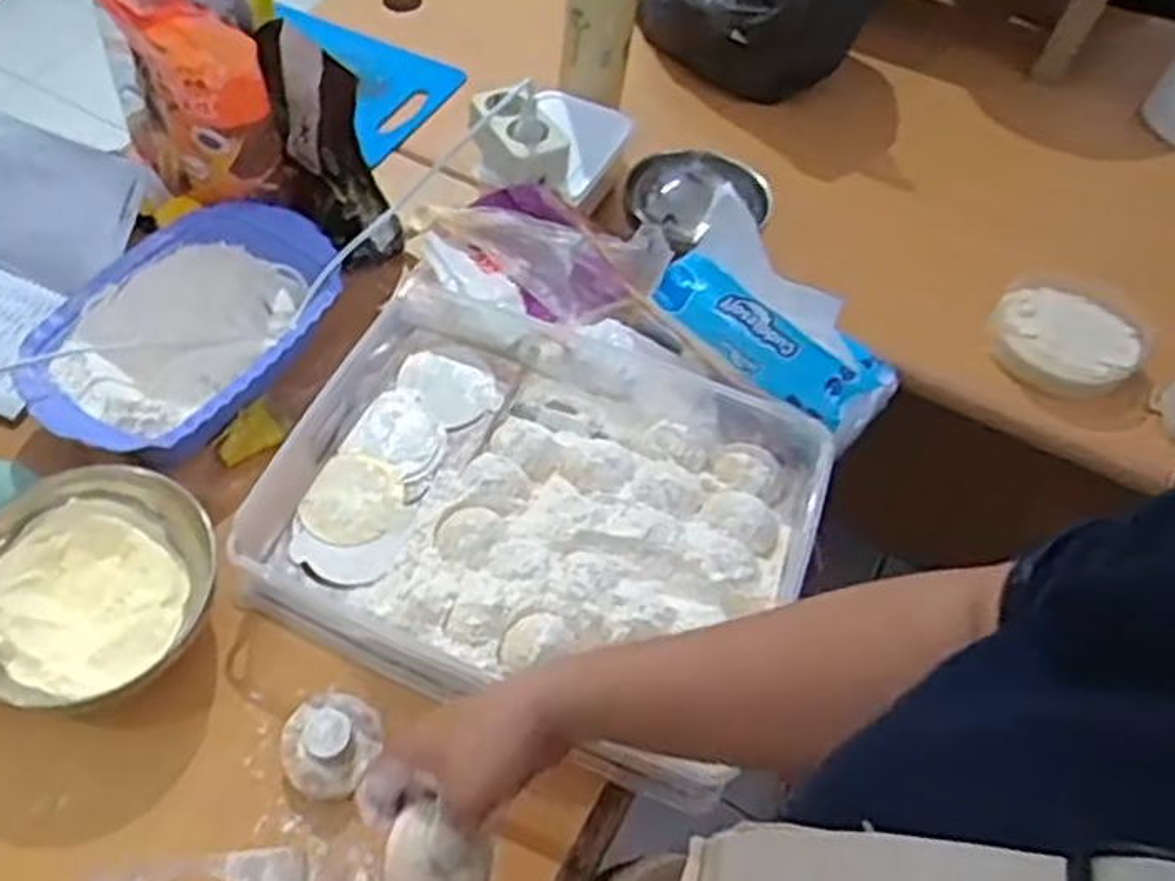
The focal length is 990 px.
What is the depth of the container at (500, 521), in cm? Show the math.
Endpoints: (288, 436), (797, 595)
Physical span ~ 39.2 cm
Apparent span = sqrt((797 - 288)**2 + (595 - 436)**2) = 533 px
Depth = focal length * physical span / apparent span = 990 * 39.2 / 533 = 72.8 cm
